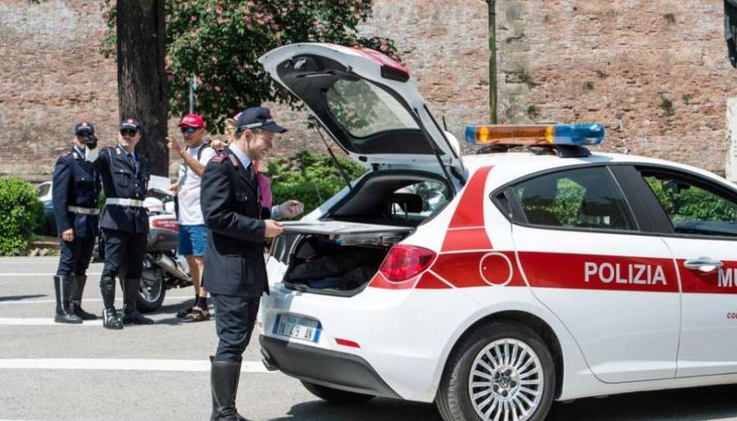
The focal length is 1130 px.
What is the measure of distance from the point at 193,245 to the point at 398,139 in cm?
437

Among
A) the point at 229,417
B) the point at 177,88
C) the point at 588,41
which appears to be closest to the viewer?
the point at 229,417

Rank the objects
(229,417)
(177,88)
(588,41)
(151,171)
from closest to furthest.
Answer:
(229,417)
(151,171)
(177,88)
(588,41)

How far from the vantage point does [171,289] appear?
45.3ft

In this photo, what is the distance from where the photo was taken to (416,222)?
23.2ft

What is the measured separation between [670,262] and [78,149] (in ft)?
21.0

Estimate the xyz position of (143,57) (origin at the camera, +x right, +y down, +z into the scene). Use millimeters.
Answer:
(-2908, -1978, 14641)

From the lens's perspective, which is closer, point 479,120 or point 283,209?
point 283,209

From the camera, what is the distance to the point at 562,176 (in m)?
6.50

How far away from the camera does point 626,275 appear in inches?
246

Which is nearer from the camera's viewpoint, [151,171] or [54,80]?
[151,171]

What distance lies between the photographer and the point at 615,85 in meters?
33.2

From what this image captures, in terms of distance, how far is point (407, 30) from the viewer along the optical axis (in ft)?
108

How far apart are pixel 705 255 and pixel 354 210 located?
6.96 ft

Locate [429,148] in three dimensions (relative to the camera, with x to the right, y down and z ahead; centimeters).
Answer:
(36, -37, 671)

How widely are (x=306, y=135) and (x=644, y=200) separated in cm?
2696

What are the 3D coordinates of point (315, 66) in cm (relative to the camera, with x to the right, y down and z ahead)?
(-31, -84, 656)

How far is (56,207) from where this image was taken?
10734 mm

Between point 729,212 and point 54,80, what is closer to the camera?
point 729,212

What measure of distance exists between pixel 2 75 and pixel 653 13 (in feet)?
64.6

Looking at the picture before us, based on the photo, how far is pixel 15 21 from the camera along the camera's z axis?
34656 millimetres

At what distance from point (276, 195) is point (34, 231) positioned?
5072 millimetres

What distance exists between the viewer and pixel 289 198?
21.0 meters
